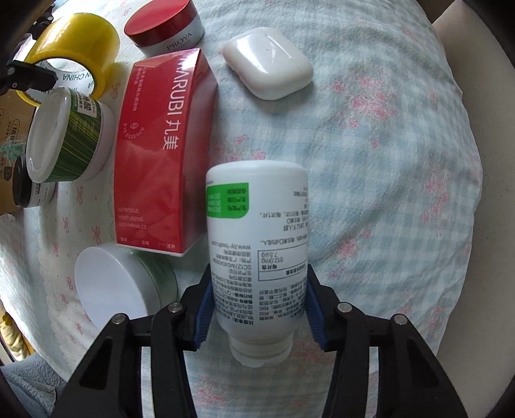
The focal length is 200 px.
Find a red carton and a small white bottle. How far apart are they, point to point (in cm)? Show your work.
Red carton: pixel (170, 95), depth ≈ 7.1 cm
Small white bottle: pixel (256, 202), depth ≈ 7.4 cm
Gap in the image plane ≈ 6.5 cm
Depth gap = 7.4 − 7.1 = 0.3 cm
Distance = √(gap in the image plane² + depth gap²) = √(6.5² + 0.3²) = 6.5 cm
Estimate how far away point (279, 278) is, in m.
0.078
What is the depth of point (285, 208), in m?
0.077
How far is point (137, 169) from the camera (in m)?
0.078
